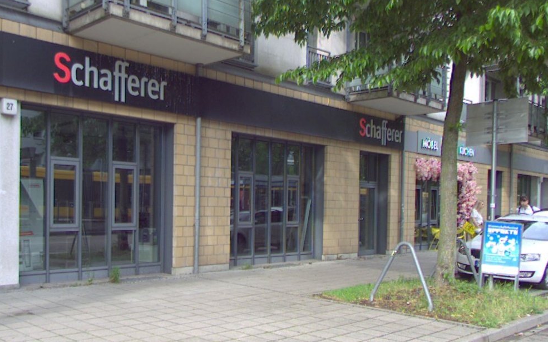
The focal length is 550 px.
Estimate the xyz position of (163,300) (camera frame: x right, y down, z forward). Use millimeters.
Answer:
(-1650, 1853, 8039)

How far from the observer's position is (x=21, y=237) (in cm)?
989

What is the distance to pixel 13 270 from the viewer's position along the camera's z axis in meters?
10.0

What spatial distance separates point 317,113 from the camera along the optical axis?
47.3 feet

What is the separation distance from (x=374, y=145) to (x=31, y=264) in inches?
413

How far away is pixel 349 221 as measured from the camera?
51.8 feet

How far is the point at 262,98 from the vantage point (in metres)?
12.8

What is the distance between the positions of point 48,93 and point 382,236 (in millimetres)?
11865

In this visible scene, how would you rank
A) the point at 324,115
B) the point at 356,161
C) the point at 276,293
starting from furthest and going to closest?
the point at 356,161, the point at 324,115, the point at 276,293

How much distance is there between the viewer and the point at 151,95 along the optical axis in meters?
10.3

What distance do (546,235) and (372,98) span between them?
5196 millimetres

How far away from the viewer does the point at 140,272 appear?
1062 centimetres

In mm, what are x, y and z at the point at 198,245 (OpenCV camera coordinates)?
(-1546, 1467, 11224)

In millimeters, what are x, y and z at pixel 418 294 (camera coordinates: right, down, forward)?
(2286, 1937, 9428)

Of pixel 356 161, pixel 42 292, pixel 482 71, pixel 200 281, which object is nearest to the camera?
pixel 42 292

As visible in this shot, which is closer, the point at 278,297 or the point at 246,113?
the point at 278,297

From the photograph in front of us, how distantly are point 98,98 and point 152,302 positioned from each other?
3.71 metres

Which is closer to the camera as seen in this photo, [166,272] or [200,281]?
[200,281]

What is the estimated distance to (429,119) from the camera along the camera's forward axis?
19.8 metres

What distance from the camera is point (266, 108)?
12.9m

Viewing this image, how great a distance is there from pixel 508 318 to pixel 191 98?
6.59 m

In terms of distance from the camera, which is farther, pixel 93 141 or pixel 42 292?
pixel 93 141

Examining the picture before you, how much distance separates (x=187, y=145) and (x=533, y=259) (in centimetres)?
734
